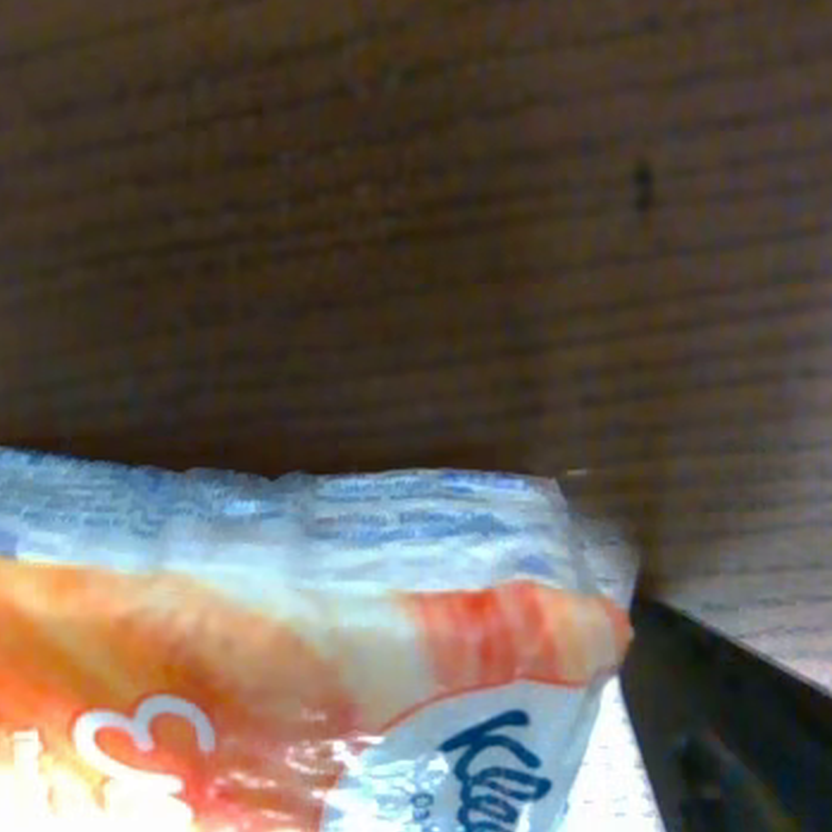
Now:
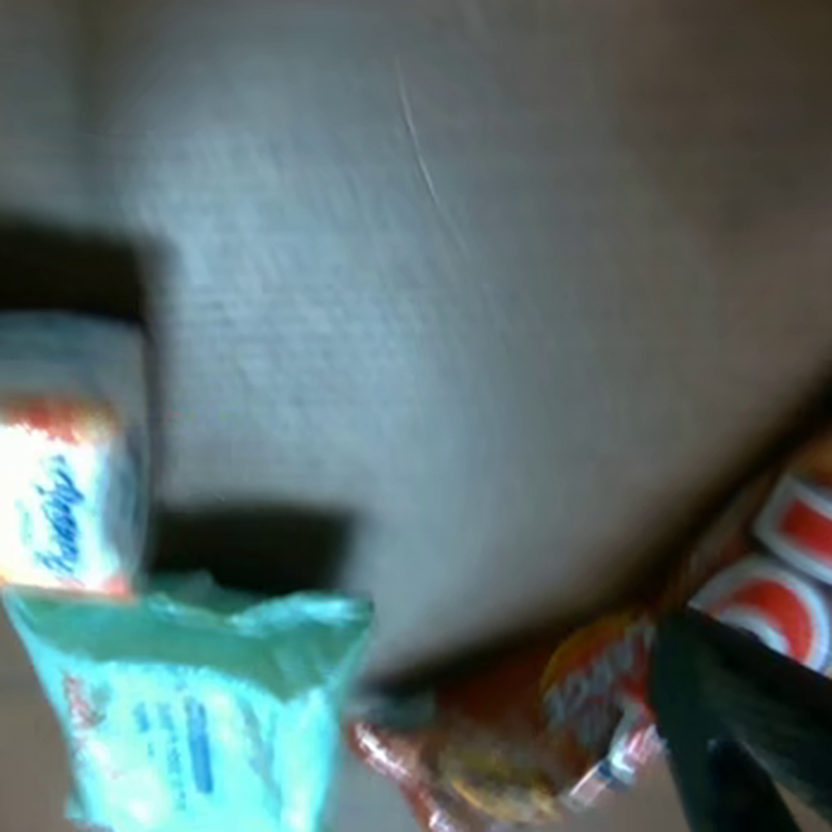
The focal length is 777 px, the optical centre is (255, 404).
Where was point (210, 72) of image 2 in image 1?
out of view
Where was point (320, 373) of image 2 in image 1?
out of view
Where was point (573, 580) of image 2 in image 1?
out of view
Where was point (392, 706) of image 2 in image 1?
out of view
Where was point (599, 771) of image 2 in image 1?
out of view
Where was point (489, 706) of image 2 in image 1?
out of view
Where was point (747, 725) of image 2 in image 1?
on the gripper
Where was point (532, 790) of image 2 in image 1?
out of view
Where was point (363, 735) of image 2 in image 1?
out of view
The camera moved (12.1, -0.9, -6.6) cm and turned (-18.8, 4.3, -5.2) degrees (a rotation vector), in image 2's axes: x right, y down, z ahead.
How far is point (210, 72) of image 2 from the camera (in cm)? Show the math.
Match in image 1: out of view, so can't triangulate
Depth ≈ 10.7 cm
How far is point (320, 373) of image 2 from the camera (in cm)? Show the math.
Match in image 1: out of view, so can't triangulate
Depth ≈ 14.2 cm
